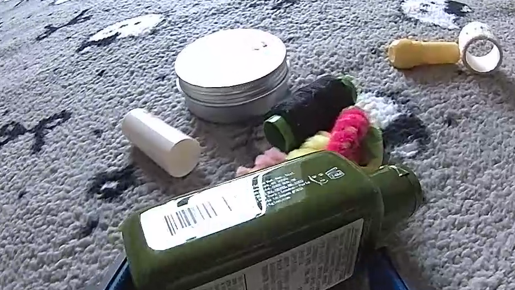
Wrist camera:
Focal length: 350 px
1. In which direction, rightward or leftward from the camera, would a sideways sweep of the white cylinder at 162,143 bring it into contact with the black spool?
A) rightward
B) leftward
A) rightward
2. Which of the white cylinder at 162,143 or the dark green bottle at 257,244 would a right-to-left scan of the image pass over second?
A) the white cylinder
B) the dark green bottle
A) the white cylinder
3. Scanning upward from the bottom edge of the image, which of the dark green bottle at 257,244 or the black spool do you hit first?
A) the dark green bottle
B) the black spool
A) the dark green bottle
4. If you read the image row by row starting at the top edge, which of the dark green bottle at 257,244 or the black spool comes up first?
A) the dark green bottle
B) the black spool
B) the black spool
